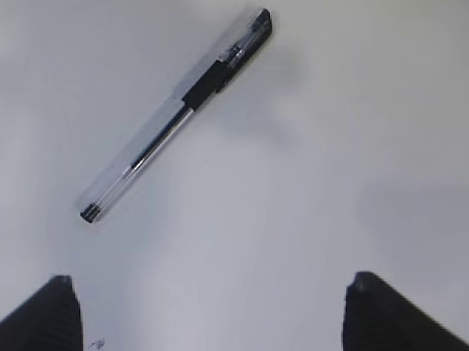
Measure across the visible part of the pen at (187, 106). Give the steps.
Physical span ≈ 14.8 cm
Endpoints: (83, 218), (270, 17)
Span in the image = √((270 − 83)² + (218 − 17)²) = 275 px
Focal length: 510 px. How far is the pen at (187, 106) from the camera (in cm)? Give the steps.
Distance = focal length × physical span ÷ span in the image = 510 × 14.8 ÷ 275 = 27.4 cm
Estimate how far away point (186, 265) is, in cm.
28.4
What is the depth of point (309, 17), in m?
0.29
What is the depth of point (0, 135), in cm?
27.3
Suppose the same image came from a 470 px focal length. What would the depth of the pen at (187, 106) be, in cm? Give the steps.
Distance = focal length × physical span ÷ span in the image = 470 × 14.8 ÷ 275 = 25.3 cm
